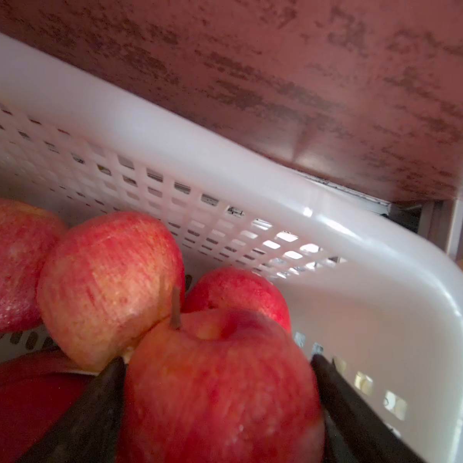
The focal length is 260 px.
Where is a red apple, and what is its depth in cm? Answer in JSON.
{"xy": [222, 396], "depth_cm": 6.1}
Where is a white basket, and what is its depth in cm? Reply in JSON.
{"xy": [70, 147], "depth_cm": 9.3}
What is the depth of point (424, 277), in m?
0.085
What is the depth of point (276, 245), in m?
0.105
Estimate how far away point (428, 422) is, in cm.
8.7
